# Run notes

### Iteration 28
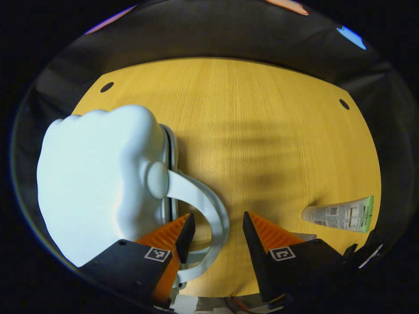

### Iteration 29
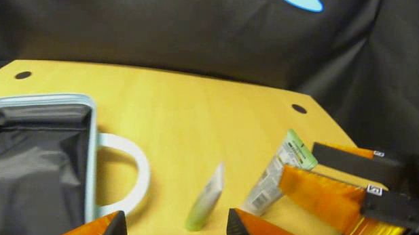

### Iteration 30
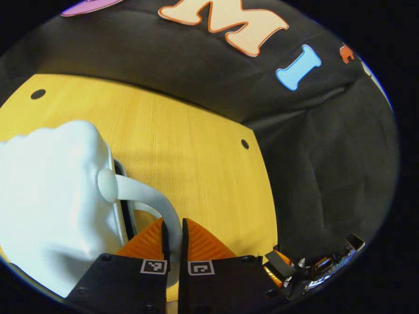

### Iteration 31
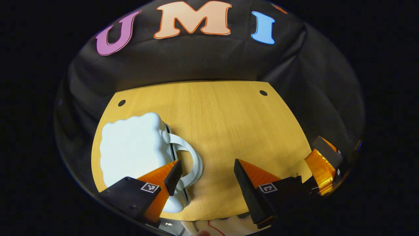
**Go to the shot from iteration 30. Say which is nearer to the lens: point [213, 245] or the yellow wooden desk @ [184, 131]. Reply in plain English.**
It's point [213, 245].

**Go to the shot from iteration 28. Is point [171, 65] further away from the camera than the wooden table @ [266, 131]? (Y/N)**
Y

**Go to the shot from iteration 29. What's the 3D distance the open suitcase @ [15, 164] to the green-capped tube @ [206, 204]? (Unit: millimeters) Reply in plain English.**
approx 282 mm

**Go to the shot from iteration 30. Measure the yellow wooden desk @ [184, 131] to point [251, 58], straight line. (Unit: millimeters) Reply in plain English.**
Approximately 369 mm.

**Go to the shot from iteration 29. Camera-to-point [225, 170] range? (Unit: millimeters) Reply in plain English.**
About 358 mm from the camera.

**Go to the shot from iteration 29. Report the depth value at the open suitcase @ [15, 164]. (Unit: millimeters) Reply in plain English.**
Estimated at 218 mm.

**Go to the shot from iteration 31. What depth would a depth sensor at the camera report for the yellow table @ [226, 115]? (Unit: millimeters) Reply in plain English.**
Maybe 436 mm.

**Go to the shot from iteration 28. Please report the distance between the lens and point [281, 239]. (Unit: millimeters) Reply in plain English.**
It's 78 mm away.

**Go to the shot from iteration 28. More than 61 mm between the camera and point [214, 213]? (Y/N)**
Y

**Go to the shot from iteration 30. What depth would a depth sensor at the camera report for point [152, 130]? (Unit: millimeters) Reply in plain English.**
The depth is 378 mm.

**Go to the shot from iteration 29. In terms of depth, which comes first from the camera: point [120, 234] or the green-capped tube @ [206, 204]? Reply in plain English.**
That's point [120, 234].

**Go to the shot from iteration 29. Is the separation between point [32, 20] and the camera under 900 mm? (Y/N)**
Y

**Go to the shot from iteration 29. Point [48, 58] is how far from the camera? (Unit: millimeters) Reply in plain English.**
About 554 mm.

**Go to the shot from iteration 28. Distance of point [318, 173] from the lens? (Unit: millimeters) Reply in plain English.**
Around 229 mm.

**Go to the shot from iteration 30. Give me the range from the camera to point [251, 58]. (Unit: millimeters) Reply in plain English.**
About 375 mm.

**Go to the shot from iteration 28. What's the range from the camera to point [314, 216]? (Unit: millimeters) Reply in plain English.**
Depth: 150 mm.

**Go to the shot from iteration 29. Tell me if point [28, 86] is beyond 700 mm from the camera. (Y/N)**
N

